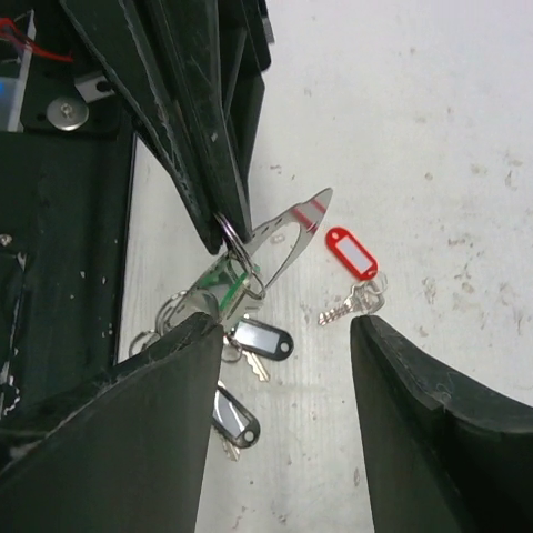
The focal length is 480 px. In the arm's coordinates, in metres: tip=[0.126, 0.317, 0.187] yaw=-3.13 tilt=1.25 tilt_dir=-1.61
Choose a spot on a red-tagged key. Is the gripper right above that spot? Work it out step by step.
Red-tagged key: pixel (344, 244)
Where the gripper would land: (243, 395)
Gap right in the picture ≈ 0.073 m
Gap up in the picture ≈ 0.114 m
Picture right, in the arm's axes = (cos(yaw), sin(yaw)) = (cos(-3.13), sin(-3.13)) = (-1.000, -0.012)
Picture up, in the arm's axes = (-sin(yaw), cos(yaw)) = (0.012, -1.000)
Move = gap right · picture right + gap up · picture up = 0.073 · (-1.000, -0.012) + 0.114 · (0.012, -1.000) = (-0.072, -0.115) m
Target = tip + move = (0.126, 0.317) + (-0.072, -0.115) = (0.054, 0.202) m
Distance to move = √((-0.072)² + (-0.115)²) = 0.136 m
Lined up (within 0.02 m)? 0.136 ≥ 0.02, so no
